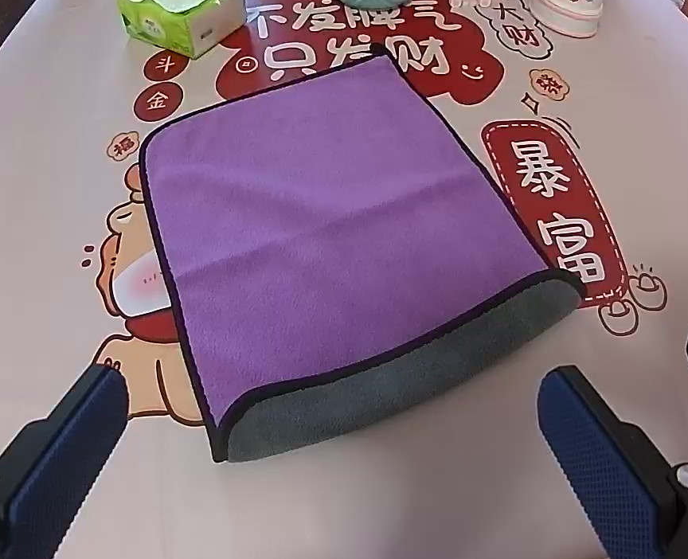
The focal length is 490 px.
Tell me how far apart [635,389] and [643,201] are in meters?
0.199

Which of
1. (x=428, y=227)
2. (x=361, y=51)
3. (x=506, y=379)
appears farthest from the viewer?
(x=361, y=51)

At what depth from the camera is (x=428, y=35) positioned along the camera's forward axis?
538 millimetres

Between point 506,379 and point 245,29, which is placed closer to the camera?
point 506,379

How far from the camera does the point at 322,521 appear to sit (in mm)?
292

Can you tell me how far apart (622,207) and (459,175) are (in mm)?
169

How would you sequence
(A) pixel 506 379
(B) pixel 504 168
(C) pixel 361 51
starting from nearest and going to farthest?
(A) pixel 506 379, (B) pixel 504 168, (C) pixel 361 51

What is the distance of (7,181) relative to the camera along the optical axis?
0.423 m

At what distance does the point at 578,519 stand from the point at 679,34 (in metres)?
0.749

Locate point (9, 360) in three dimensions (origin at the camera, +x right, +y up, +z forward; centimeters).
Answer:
(-27.4, -7.4, 33.3)

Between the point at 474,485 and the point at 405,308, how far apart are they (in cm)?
13.9

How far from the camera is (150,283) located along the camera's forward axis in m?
0.372

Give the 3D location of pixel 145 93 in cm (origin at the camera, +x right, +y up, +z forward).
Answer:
(-22.0, 20.3, 48.3)

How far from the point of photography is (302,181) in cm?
41.6

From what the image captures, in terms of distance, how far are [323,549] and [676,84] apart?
682 millimetres

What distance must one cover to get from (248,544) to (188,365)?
13.4 cm

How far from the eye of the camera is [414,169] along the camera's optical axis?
0.426 m

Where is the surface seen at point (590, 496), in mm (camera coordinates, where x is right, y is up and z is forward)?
(52, -47, 87)

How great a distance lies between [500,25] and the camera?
0.559 m

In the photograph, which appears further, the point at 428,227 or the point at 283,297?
the point at 428,227

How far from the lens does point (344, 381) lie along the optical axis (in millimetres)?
328

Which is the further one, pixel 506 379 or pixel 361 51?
pixel 361 51

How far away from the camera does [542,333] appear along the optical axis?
35.7 cm
